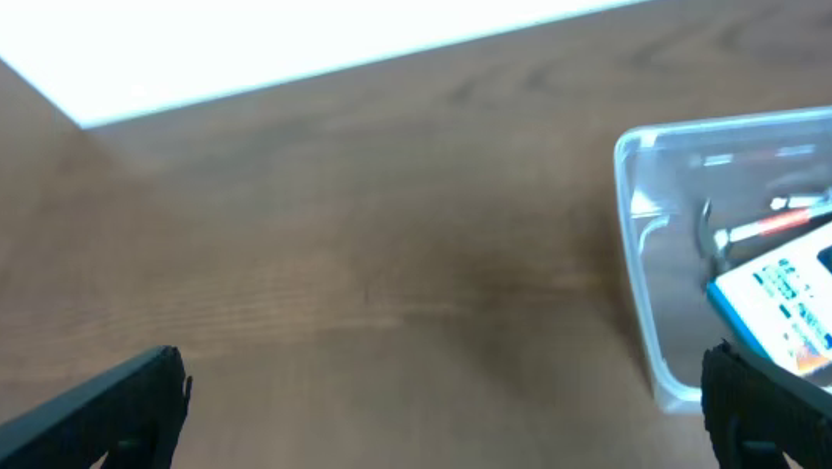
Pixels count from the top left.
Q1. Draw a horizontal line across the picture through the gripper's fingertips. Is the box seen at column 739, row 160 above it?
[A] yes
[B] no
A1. A

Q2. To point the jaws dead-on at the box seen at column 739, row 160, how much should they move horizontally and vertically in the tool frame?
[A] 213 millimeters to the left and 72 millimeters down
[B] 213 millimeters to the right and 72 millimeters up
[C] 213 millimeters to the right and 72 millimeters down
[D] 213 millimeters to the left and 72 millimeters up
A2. C

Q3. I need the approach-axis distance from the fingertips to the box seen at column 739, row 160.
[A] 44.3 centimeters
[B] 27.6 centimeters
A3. B

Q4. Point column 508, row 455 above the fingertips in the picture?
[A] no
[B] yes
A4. A

